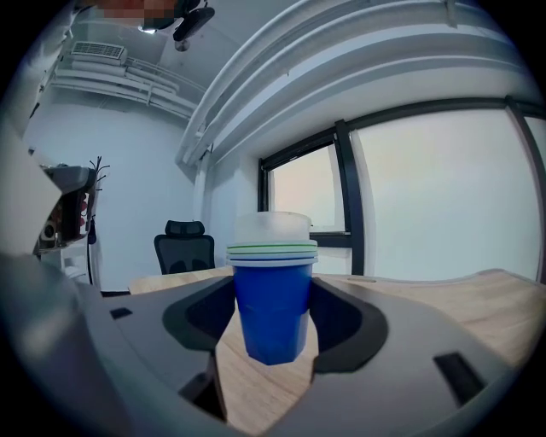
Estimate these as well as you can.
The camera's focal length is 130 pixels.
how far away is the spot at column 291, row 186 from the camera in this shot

I'd say 121.2 centimeters.

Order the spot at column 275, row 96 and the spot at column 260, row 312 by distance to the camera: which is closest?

The spot at column 260, row 312.

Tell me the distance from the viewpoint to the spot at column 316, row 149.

100.8 centimeters.

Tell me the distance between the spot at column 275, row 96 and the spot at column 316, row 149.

Around 56.9 centimeters.

